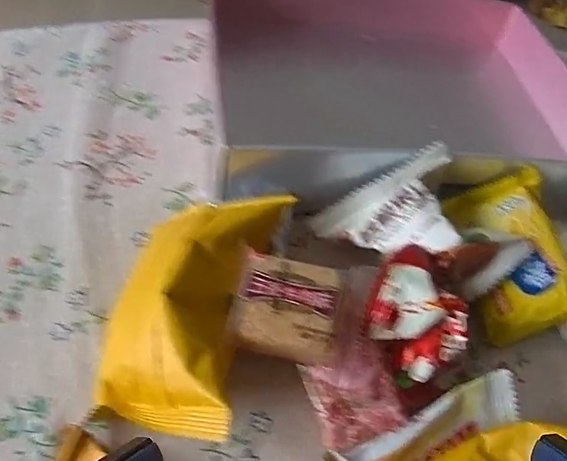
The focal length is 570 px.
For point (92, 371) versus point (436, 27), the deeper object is point (436, 27).
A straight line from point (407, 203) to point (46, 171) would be 8 inches long.
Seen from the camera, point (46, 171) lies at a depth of 12 inches.
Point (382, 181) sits 11 inches from the camera.
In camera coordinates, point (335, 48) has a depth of 16 inches.
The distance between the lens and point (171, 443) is 9 inches.
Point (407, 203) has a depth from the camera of 10 inches.
